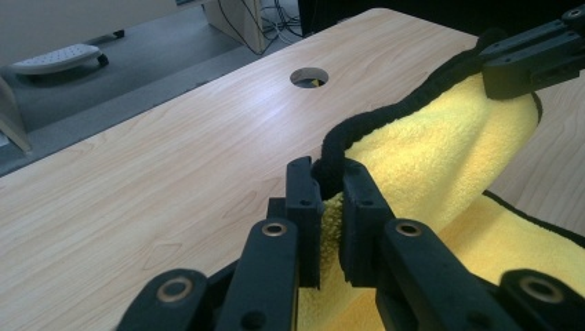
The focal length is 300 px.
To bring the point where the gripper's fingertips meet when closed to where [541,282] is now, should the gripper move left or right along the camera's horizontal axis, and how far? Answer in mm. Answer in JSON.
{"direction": "right", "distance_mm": 36}

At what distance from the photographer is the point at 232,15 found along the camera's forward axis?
5.343 ft

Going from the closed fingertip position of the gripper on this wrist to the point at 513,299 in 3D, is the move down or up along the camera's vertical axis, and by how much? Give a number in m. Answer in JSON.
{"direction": "down", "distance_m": 0.016}

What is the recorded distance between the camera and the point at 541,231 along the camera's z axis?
216mm

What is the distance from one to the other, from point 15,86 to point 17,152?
599 mm

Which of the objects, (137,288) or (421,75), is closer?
(137,288)

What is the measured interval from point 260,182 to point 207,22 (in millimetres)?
1956

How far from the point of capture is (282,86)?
1.227 feet

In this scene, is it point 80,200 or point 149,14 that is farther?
point 149,14

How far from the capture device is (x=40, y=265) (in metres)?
0.227

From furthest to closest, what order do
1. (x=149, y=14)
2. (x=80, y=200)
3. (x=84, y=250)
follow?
(x=149, y=14), (x=80, y=200), (x=84, y=250)

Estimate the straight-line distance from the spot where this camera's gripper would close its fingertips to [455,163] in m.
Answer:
0.082

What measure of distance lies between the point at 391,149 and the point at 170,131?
0.890ft

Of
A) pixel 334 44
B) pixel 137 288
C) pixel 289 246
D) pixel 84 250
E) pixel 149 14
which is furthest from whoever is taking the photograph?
pixel 149 14

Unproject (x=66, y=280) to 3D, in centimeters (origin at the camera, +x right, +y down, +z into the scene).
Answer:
(-16.6, 8.5, 21.8)

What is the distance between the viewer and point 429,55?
0.408 metres

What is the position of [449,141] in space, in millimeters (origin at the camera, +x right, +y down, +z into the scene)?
(75, -12, 144)

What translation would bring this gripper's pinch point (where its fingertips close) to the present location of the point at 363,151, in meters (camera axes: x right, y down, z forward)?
(0.017, -0.013, 0.000)

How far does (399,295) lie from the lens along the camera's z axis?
0.066 metres

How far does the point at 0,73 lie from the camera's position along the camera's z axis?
155.0 cm

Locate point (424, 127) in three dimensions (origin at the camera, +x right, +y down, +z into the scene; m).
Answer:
(0.060, -0.017, 0.136)

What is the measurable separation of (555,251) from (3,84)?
1974 millimetres

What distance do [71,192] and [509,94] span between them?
34.8cm

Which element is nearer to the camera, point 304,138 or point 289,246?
point 289,246

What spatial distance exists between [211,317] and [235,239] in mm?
179

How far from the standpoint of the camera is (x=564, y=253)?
0.201m

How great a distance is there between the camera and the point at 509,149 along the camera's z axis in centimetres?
17.0
